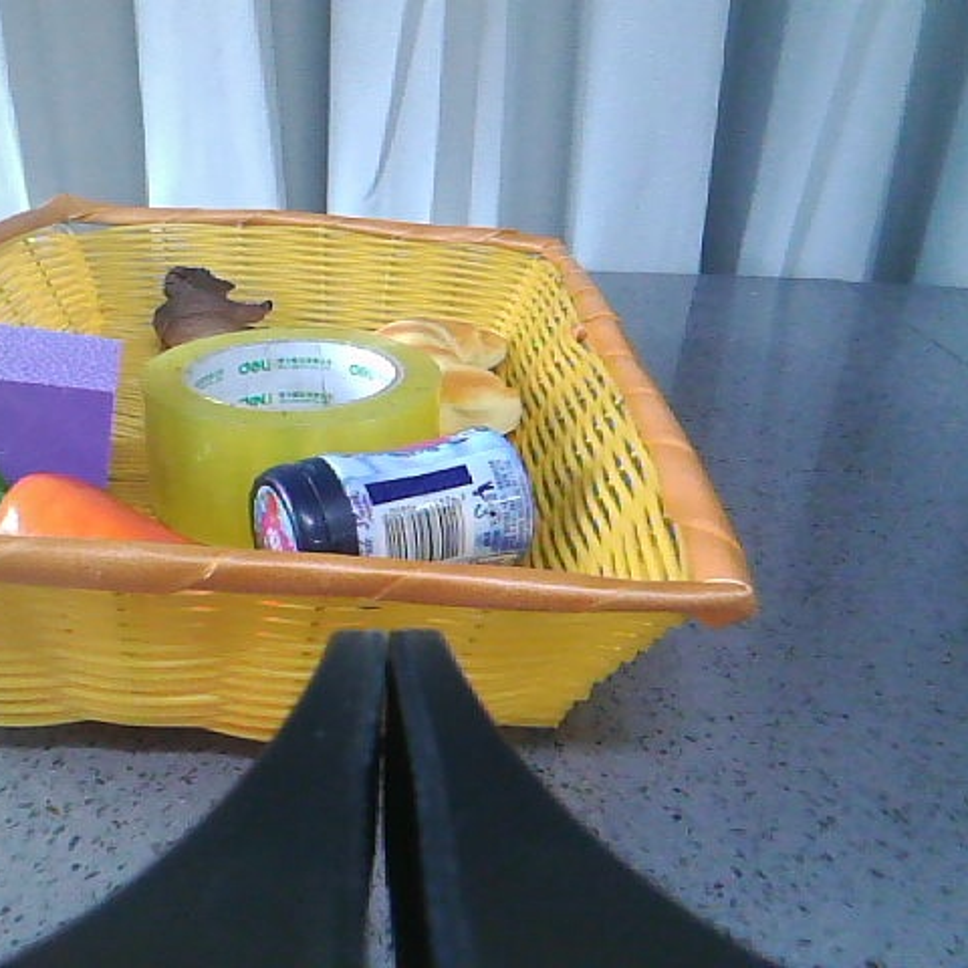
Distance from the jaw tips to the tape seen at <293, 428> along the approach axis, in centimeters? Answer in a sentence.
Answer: The gripper's remaining advance to be level with the tape seen at <293, 428> is 21.1 centimeters.
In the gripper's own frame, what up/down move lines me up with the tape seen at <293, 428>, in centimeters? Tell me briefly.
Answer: Shift 3.4 centimeters down.
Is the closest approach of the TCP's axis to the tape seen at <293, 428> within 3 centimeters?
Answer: no
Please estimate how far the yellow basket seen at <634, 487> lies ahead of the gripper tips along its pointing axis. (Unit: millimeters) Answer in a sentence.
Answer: Along the tool axis, the yellow basket seen at <634, 487> sits beyond the tool tip by 179 millimeters.
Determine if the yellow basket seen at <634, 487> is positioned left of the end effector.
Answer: no
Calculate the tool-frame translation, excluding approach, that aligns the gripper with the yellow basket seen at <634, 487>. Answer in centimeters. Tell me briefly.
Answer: Move 7.0 centimeters right and 4.1 centimeters down.
